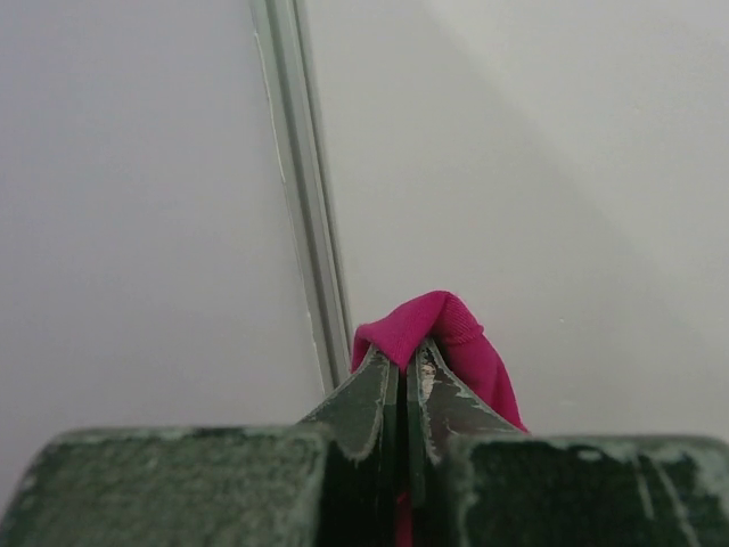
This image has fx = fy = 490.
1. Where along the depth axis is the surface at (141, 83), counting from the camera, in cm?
41.4 cm
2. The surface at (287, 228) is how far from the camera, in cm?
44.1 cm
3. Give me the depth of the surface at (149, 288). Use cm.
48.6 cm
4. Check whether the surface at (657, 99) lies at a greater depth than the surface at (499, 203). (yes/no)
no
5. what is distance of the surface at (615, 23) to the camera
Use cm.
33.4 cm
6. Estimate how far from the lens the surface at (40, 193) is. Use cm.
46.9 cm
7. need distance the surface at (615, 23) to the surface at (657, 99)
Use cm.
6.3 cm
